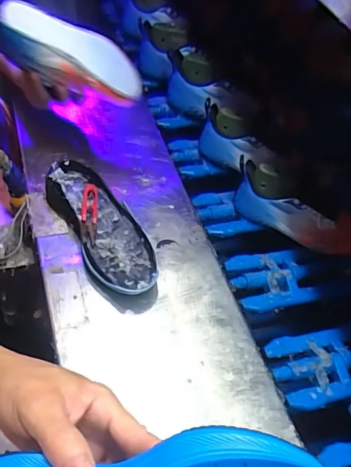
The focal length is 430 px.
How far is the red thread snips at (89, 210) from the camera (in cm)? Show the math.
Edge pixels: (91, 183), (87, 242)
Actual size ≈ 8.1 cm
Size in the image = sqrt((91 - 87)^2 + (242 - 183)^2) = 59 px
Distance from the camera = focal length * actual size / size in the image = 430 * 8.1 / 59 = 59.0 cm
